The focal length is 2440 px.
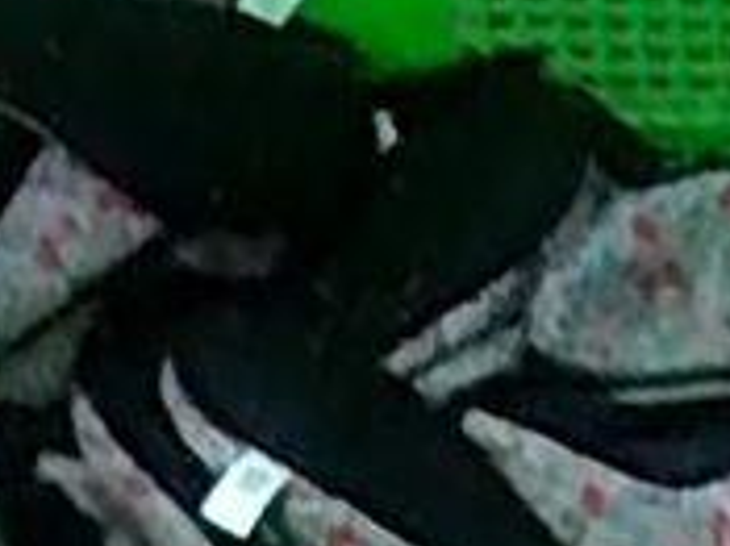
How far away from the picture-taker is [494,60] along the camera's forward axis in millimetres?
1162

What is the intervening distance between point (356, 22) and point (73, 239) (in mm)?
199

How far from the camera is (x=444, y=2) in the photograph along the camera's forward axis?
119.5cm

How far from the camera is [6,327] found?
3.525ft

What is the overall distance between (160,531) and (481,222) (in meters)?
0.225

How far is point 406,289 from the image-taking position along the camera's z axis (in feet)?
3.920

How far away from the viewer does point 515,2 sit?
1183mm

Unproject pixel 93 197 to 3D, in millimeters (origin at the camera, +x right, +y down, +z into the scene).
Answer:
(-122, -35, 1133)

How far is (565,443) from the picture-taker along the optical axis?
105.1 cm

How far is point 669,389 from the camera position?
1.054 m

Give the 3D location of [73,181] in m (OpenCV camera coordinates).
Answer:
(-0.132, -0.042, 1.135)

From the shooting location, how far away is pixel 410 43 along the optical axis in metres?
1.220

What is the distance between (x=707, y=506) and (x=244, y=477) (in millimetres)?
190

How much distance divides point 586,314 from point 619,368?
29 millimetres

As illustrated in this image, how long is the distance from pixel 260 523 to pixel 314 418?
0.098 metres

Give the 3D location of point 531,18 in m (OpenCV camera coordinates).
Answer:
(0.081, -0.124, 1.186)

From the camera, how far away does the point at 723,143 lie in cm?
119.1
